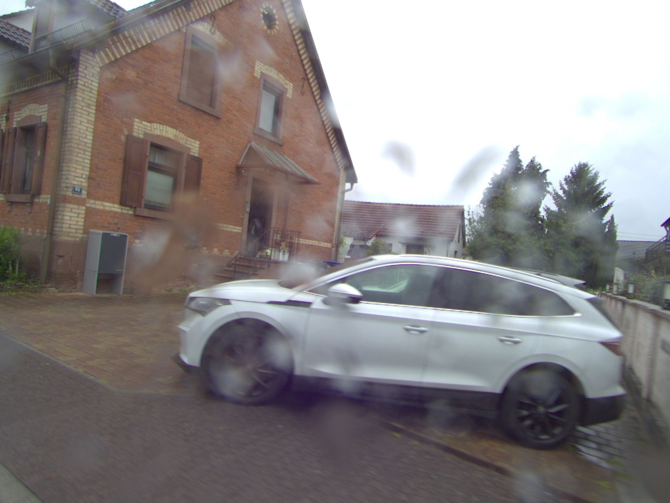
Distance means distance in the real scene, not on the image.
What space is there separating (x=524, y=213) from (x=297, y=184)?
1715 cm

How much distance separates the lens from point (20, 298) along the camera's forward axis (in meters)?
7.80

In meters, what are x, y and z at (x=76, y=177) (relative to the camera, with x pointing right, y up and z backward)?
(-5.25, 1.44, -8.78)

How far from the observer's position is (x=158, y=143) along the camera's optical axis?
1024cm

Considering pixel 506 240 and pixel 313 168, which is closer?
pixel 313 168

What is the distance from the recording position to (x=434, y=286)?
391 centimetres

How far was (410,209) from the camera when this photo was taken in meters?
34.2

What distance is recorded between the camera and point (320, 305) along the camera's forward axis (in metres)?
3.80

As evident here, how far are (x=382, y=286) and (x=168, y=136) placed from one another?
8535 millimetres

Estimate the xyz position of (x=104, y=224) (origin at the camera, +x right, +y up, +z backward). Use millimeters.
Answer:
(-5002, 562, -9320)

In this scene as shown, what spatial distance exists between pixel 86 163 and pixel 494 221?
2199 centimetres

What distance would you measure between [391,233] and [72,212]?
2578 centimetres

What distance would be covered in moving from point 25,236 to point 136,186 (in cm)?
264

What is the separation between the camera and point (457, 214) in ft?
105

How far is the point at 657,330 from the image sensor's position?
468 cm

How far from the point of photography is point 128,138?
959cm

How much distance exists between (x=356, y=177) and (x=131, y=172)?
368 inches

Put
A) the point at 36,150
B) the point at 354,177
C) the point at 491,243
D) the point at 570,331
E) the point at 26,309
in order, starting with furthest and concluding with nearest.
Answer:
the point at 491,243 → the point at 354,177 → the point at 36,150 → the point at 26,309 → the point at 570,331

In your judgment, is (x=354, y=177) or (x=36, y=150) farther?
(x=354, y=177)

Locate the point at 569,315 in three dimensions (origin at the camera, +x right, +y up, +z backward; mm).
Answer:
(2271, -599, -3855)

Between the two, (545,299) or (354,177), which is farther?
(354,177)

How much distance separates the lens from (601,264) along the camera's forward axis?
40976mm

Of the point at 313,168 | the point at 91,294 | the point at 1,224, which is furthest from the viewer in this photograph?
the point at 313,168
